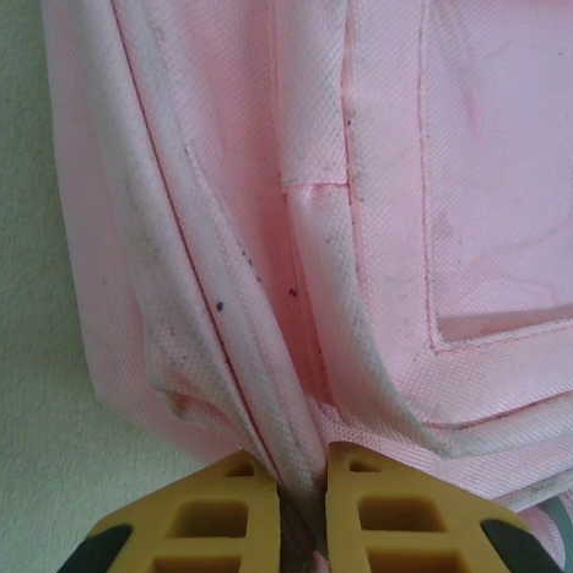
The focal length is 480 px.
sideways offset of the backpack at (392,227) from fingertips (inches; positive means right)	0.6
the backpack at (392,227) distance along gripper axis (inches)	0.6
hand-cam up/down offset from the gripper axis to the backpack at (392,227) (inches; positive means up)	1.8
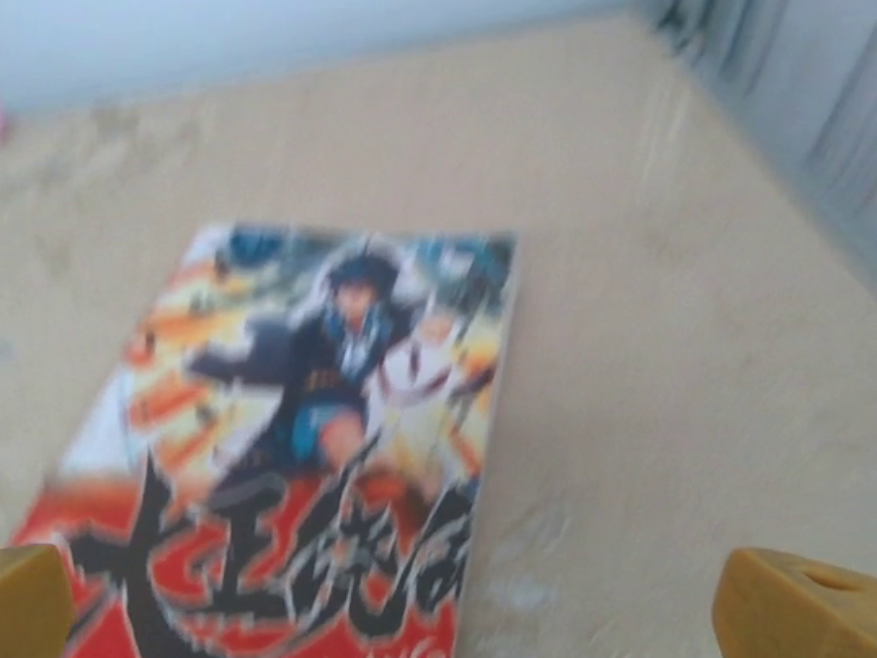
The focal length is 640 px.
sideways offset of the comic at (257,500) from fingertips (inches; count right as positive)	-2.0
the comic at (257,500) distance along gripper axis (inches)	4.4
